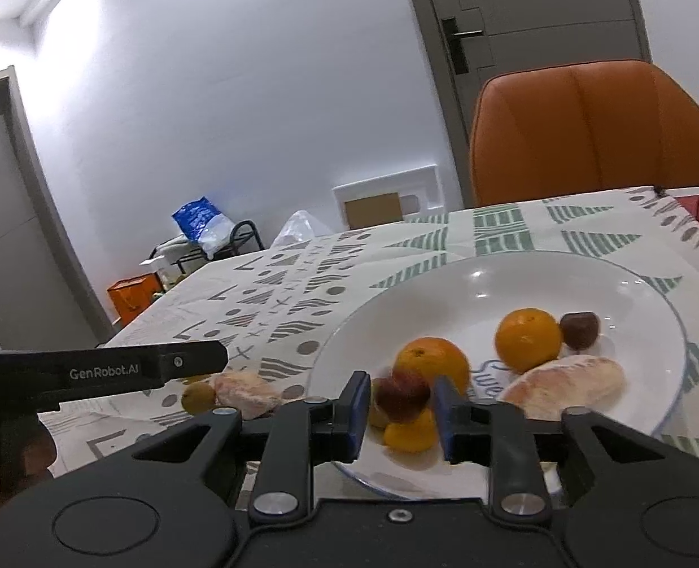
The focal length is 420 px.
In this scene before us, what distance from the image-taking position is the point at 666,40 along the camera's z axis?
973 mm

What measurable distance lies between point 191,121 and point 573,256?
6.741 feet

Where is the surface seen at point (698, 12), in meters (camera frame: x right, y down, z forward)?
(0.973, -0.801, 0.700)

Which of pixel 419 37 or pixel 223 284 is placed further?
pixel 419 37

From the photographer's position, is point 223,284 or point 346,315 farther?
point 223,284

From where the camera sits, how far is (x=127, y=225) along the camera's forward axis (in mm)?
2332

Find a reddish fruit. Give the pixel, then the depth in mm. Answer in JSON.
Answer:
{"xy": [403, 397], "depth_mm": 122}

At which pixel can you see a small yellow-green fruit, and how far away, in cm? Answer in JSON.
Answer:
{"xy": [198, 397], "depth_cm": 29.4}

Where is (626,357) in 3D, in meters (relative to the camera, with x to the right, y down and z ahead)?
(0.149, 0.041, 0.191)

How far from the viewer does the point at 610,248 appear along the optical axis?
31.7 cm

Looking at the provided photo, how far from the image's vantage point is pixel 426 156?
1658mm

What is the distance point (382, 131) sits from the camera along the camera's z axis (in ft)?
5.455

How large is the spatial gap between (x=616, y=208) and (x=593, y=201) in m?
0.037

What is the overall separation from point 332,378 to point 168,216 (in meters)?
2.251

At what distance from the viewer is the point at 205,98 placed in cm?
181.8

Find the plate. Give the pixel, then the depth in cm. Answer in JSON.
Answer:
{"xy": [502, 282], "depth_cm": 28.2}

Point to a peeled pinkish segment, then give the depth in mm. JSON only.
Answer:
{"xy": [564, 386], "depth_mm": 185}

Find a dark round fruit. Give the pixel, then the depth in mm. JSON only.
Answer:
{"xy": [579, 330], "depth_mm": 214}

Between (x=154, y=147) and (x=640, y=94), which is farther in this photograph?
(x=154, y=147)

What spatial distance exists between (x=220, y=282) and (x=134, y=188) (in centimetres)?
203.1

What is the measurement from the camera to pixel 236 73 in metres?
1.719

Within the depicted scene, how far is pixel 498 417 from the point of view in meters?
0.086
